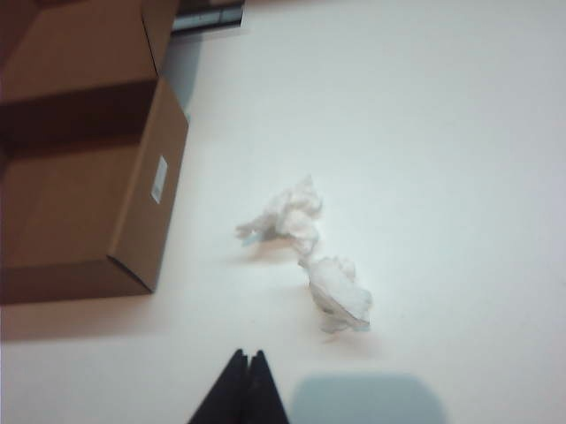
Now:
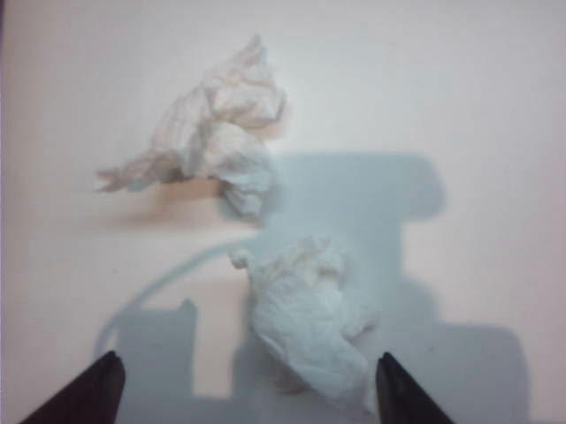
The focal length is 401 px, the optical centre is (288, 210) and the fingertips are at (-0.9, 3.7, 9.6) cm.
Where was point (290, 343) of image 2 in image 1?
[328, 284]
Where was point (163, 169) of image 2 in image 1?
[268, 225]
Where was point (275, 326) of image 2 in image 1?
[321, 278]
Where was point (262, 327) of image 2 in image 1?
[315, 279]
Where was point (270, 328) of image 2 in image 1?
[318, 279]
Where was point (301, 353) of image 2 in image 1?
[334, 288]
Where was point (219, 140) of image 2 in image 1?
[292, 216]
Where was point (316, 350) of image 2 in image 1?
[341, 287]
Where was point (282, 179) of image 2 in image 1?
[322, 238]
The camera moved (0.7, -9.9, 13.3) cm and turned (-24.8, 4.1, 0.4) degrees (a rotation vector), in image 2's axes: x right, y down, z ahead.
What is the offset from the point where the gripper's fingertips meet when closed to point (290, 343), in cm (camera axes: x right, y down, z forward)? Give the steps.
Same point in image 1: (328, 284)
Lens distortion: small
Without the rotation = (328, 284) rotated by (24.8, -4.1, -0.4) degrees = (299, 107)
Shift in y = 107 − 343 = -236 px
Pixels from centre = 107 − 210 = -103 px
Depth = (focal length × move down − pixels from centre × move ahead) / shift = (401 × (-9.9) − (-103) × 13.3) / (-236) = (-3969.9 − (-1369.9)) / (-236) = -2600 / (-236) = 11.0 cm
Right of the camera = (x − centre x) × depth / focal length = (290 − 288) × 11.0 / 401 = 0.1 cm
Down from the camera = (y − centre y) × depth / focal length = (343 − 210) × 11.0 / 401 = 3.6 cm
From the fingertips = (right, down, depth) − fingertips = (0.1, 3.6, 11.0) − (-0.9, 3.7, 9.6) = (1.0, -0.1, 1.4) cm
Is that point where the fingertips would close? maybe
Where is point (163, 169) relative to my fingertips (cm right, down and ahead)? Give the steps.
Same point in image 1: (268, 225)
Lens distortion: small
Without the rotation = (268, 225) rotated by (24.8, -4.1, -0.4) degrees = (235, 42)
Shift in y = 42 − 169 = -127 px
Pixels from centre = 42 − 210 = -168 px
Depth = (focal length × move down − pixels from centre × move ahead) / shift = (401 × (-9.9) − (-168) × 13.3) / (-127) = (-3969.9 − (-2234.4)) / (-127) = -1735.5 / (-127) = 13.7 cm
Right of the camera = (x − centre x) × depth / focal length = (163 − 288) × 13.7 / 401 = -4.3 cm
Down from the camera = (y − centre y) × depth / focal length = (169 − 210) × 13.7 / 401 = -1.4 cm
From the fingertips = (right, down, depth) − fingertips = (-4.3, -1.4, 13.7) − (-0.9, 3.7, 9.6) = (-3.4, -5.1, 4.1) cm
Is that point where the fingertips would close? no
